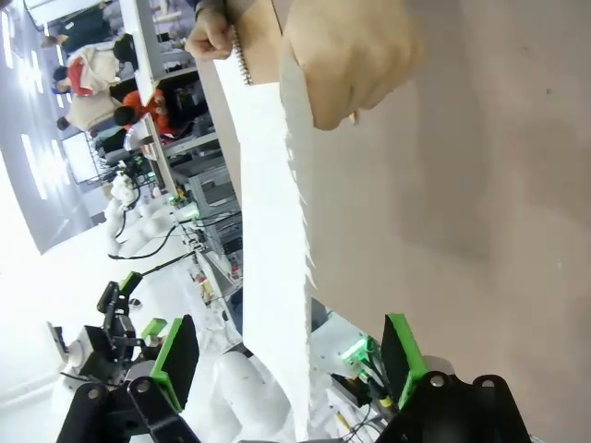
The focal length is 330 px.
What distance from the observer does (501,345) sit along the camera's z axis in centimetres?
28.3

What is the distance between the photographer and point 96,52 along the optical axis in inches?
109.34

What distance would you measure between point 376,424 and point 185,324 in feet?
3.38

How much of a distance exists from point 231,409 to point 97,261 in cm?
319.7

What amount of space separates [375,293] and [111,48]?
3.77 meters

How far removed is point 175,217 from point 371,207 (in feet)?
7.38

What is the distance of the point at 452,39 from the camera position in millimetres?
209

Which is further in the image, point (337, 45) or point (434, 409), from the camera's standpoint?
point (337, 45)

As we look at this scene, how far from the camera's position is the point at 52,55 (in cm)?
342.3

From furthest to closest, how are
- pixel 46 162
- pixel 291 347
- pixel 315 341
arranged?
pixel 46 162
pixel 315 341
pixel 291 347

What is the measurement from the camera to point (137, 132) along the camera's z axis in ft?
6.86

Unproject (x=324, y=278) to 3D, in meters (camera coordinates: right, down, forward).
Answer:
(0.052, 0.086, 0.595)

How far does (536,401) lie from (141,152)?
9.157ft

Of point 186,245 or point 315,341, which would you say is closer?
point 315,341

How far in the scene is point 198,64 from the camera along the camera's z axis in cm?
71.6

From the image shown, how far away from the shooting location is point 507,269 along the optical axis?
25.3 cm

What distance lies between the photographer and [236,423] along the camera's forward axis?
29.90 inches

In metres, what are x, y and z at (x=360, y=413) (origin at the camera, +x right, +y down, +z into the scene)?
(0.218, 0.613, 1.000)

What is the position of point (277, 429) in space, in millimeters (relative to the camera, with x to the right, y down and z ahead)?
(-43, 475, 704)

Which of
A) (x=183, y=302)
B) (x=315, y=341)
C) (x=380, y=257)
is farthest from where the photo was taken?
(x=183, y=302)

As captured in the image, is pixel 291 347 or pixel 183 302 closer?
pixel 291 347

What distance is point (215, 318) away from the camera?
2.66 metres

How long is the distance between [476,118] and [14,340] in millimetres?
4163
